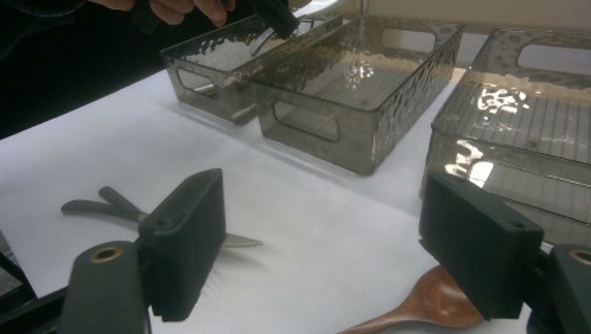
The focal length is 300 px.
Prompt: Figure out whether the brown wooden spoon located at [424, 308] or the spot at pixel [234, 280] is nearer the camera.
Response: the brown wooden spoon located at [424, 308]

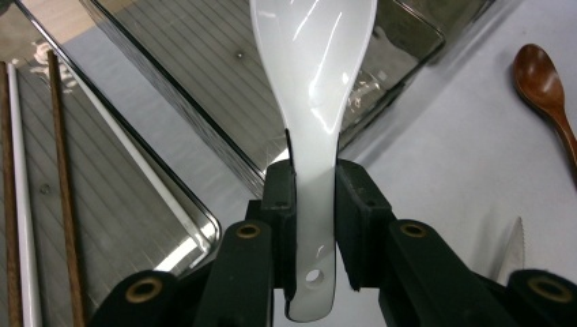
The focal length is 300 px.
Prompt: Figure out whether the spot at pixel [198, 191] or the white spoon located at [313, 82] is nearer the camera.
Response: the white spoon located at [313, 82]

